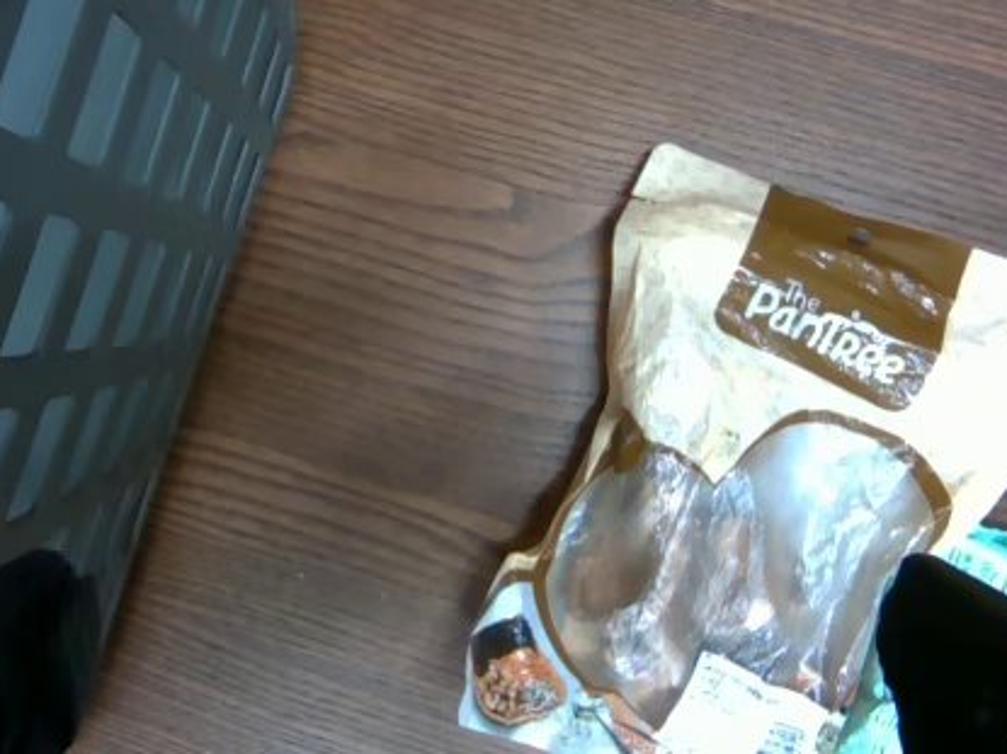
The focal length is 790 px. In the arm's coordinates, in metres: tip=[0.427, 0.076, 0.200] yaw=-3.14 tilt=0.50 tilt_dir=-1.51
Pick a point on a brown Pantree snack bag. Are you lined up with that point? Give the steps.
Brown Pantree snack bag: at (850, 357)
Going straight down, the gripper lands at: (475, 433)
Offset right in the image ≈ 0.125 m
Offset up in the image ≈ 0.031 m
Image right, in the arm's axes = (cos(yaw), sin(yaw)) = (cos(-3.14), sin(-3.14)) = (-1.000, -0.002)
Image up, in the arm's axes = (-sin(yaw), cos(yaw)) = (0.002, -1.000)
Move = offset right · image right + offset up · image up = 0.125 · (-1.000, -0.002) + 0.031 · (0.002, -1.000) = (-0.125, -0.031) m
New position = tip + move = (0.427, 0.076) + (-0.125, -0.031) = (0.302, 0.045) m
Distance to move = √((-0.125)² + (-0.031)²) = 0.129 m
Lined up (within 0.02 m)? 0.129 ≥ 0.02, so no
